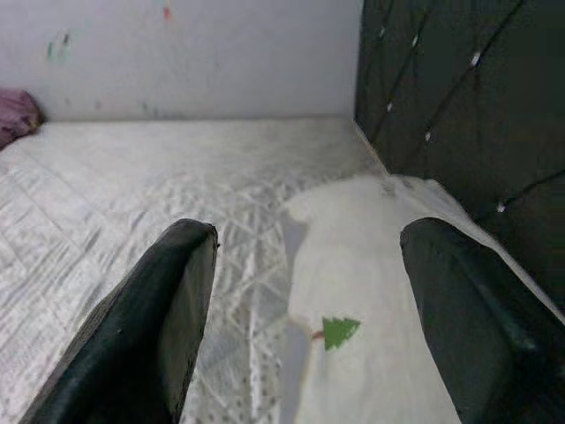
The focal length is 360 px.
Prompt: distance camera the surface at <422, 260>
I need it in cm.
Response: That's 9.5 cm.

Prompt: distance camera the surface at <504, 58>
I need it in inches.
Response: It's 20.4 in away.

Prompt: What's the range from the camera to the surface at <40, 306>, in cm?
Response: Its depth is about 61.0 cm.

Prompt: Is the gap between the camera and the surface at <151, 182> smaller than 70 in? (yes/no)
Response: yes

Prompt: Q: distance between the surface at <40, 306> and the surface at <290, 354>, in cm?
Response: 45.9 cm

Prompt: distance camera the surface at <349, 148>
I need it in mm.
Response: 1176 mm or so.

